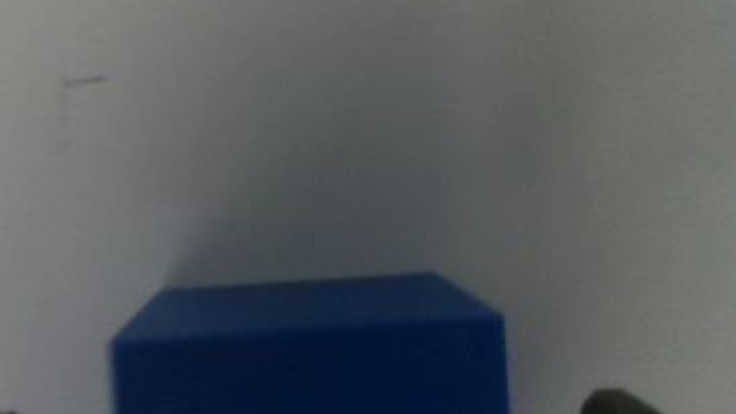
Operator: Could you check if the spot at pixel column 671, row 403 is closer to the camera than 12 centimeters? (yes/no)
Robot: no
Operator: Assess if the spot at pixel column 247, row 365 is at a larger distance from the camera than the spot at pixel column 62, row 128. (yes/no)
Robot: no
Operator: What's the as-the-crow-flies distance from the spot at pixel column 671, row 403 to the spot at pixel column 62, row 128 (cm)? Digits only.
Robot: 12.8
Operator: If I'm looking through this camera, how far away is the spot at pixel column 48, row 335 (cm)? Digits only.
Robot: 16.8
